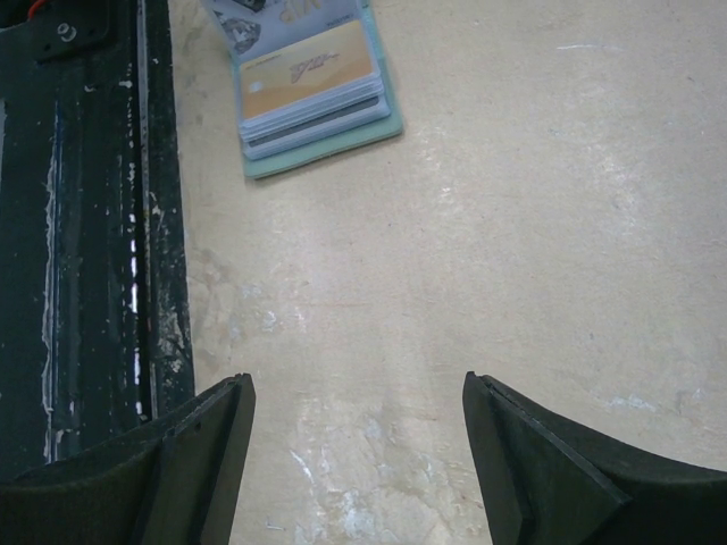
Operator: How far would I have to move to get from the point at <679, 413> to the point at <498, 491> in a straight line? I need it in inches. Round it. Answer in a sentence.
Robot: The distance separating the point at <679, 413> and the point at <498, 491> is roughly 7 in.
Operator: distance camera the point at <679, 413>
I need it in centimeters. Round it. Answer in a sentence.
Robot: Looking through the camera, the point at <679, 413> is about 23 cm away.
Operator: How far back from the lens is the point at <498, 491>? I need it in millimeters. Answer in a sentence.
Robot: In this image, the depth of the point at <498, 491> is roughly 112 mm.
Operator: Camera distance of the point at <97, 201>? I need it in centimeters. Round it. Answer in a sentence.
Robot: From where the picture was taken, the point at <97, 201> is about 35 cm away.
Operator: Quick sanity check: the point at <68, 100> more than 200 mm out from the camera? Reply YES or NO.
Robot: YES
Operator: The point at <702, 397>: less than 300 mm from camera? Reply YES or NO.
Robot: YES
